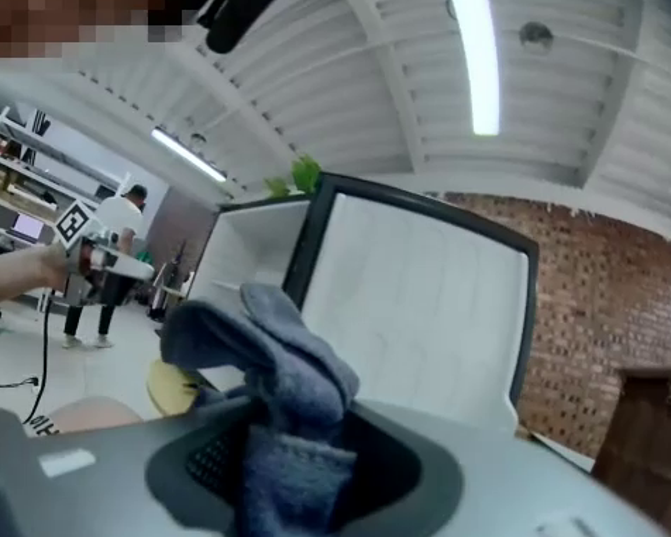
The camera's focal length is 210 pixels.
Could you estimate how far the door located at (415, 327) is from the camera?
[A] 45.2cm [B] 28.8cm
B
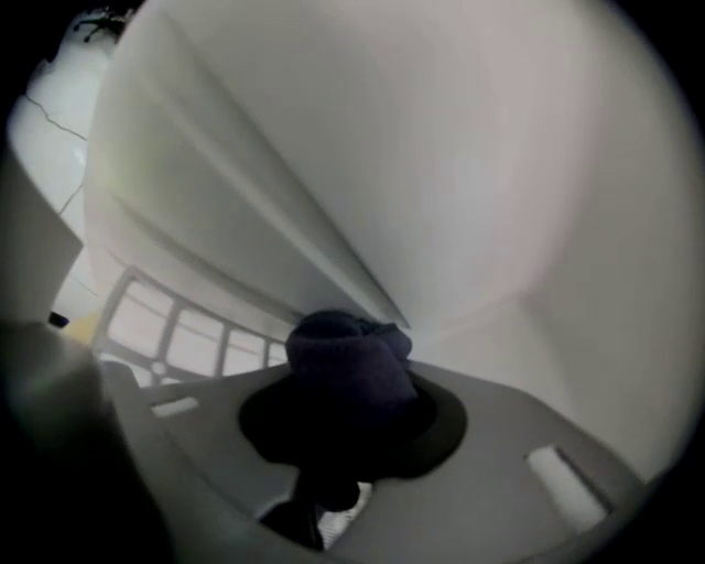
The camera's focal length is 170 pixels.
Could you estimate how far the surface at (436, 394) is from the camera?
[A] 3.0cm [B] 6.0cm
B
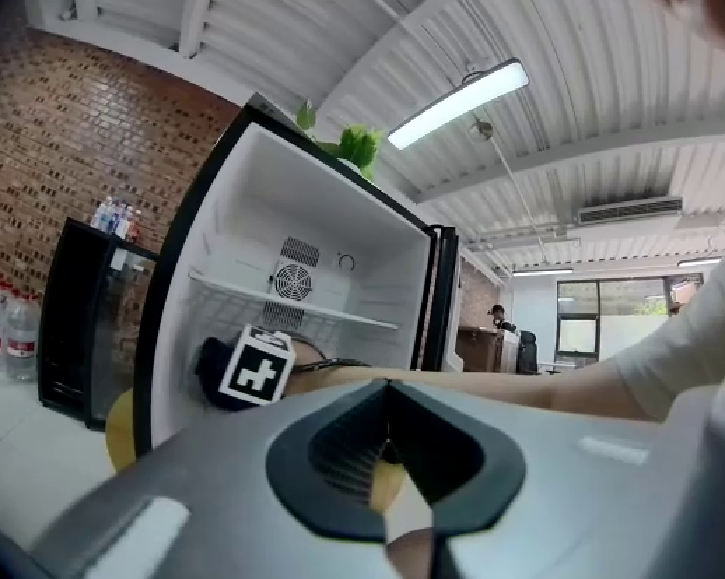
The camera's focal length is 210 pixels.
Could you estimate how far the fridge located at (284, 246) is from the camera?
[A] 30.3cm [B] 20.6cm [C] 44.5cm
C
